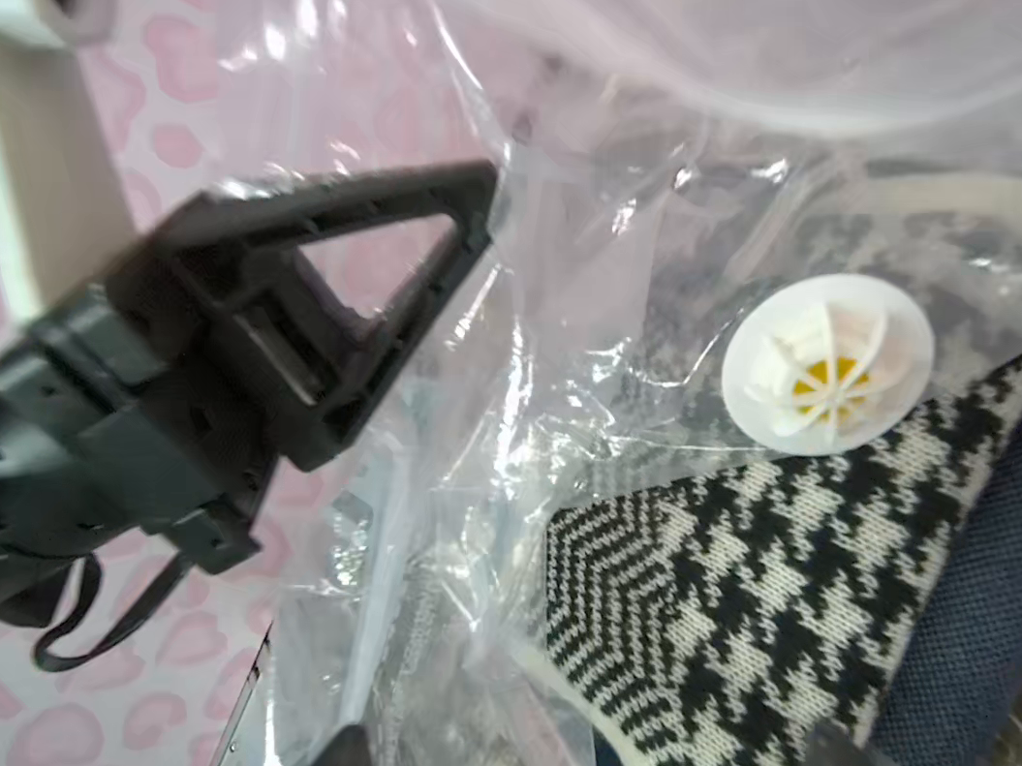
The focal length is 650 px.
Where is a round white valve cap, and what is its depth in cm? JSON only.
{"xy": [824, 377], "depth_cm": 16.9}
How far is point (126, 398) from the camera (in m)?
0.136
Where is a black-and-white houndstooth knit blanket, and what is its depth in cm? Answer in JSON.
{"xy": [734, 591], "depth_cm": 22.0}
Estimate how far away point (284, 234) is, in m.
0.157
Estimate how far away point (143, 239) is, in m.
0.148
